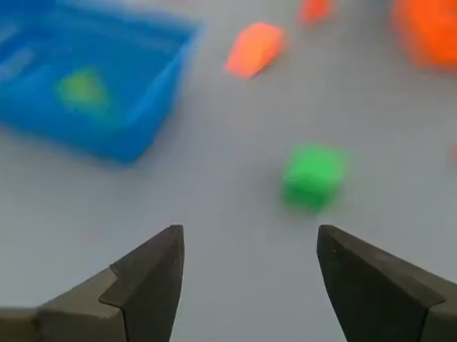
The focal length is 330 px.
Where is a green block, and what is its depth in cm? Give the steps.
Position in the image: (314, 176)
Edge pixels: (307, 206), (319, 148)
Size in the image = sqrt((319 - 307)^2 + (206 - 148)^2) = 59 px
Actual size: about 4.1 cm
Distance from the camera = focal length * actual size / size in the image = 330 * 4.1 / 59 = 22.9 cm
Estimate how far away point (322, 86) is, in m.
0.318
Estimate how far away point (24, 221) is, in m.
0.199
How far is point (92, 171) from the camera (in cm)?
22.8
